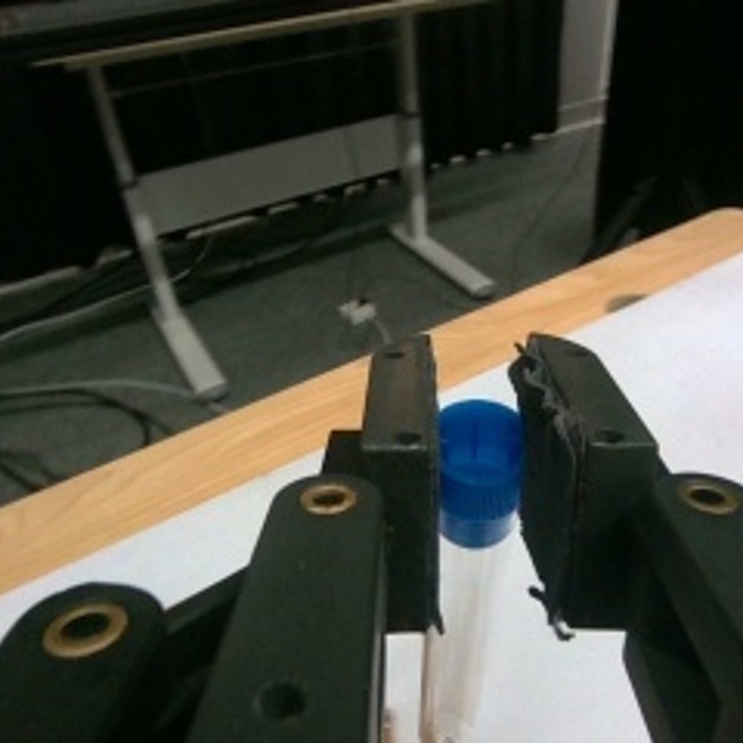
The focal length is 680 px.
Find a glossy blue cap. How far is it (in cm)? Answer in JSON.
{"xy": [481, 431], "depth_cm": 9.3}
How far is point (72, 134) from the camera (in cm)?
183.2
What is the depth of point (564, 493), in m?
0.078
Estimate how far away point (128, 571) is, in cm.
36.8
